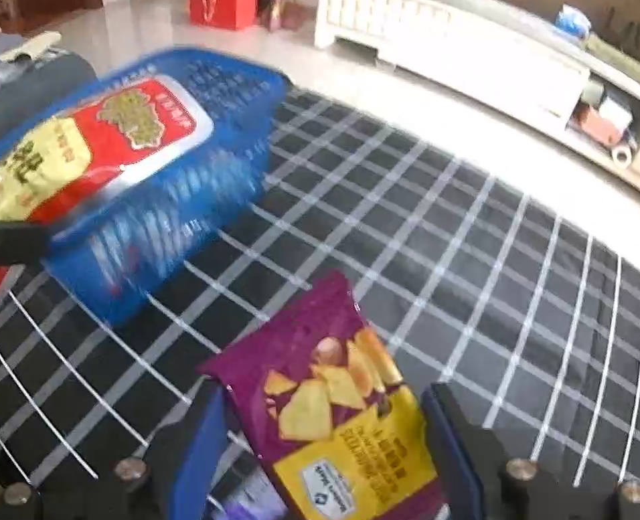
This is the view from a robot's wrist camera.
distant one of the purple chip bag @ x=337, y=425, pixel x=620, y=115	pixel x=620, y=115
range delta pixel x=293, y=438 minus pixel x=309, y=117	-42.3 centimetres
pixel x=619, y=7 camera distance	107.7 centimetres
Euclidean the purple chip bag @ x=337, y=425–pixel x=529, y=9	189.3 centimetres
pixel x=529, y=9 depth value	134.2 centimetres
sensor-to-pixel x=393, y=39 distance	149.6 centimetres
